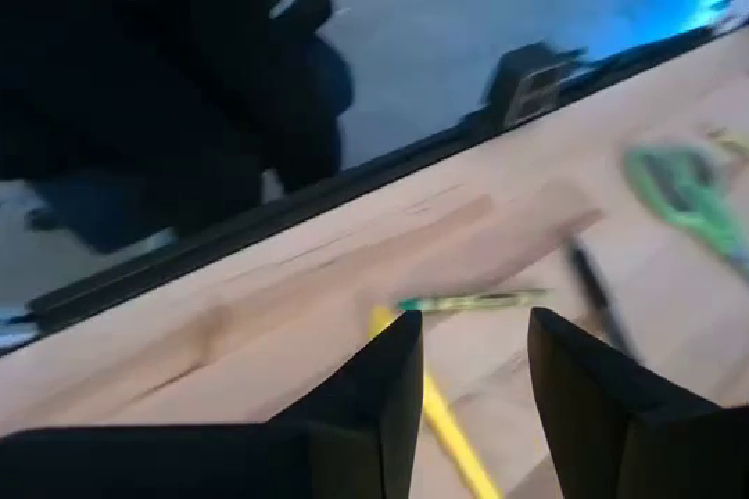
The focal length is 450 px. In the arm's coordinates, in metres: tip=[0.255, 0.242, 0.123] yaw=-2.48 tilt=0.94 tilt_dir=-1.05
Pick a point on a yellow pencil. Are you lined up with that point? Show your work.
Yellow pencil: at (444, 415)
Where the gripper would land, going straight down: (401, 429)
Error right in the picture ≈ 0.020 m
Error up in the picture ≈ 0.006 m
Picture right, in the arm's axes = (cos(yaw), sin(yaw)) = (cos(-2.48), sin(-2.48)) = (-0.789, -0.614)
Picture up, in the arm's axes = (-sin(yaw), cos(yaw)) = (0.614, -0.789)
Move = error right × picture right + error up × picture up = 0.020 × (-0.789, -0.614) + 0.006 × (0.614, -0.789) = (-0.012, -0.017) m
Goal = tip + move = (0.255, 0.242) + (-0.012, -0.017) = (0.243, 0.225) m
Distance to move = √((-0.012)² + (-0.017)²) = 0.021 m
Lined up (within 0.02 m)? 0.021 ≥ 0.02, so no
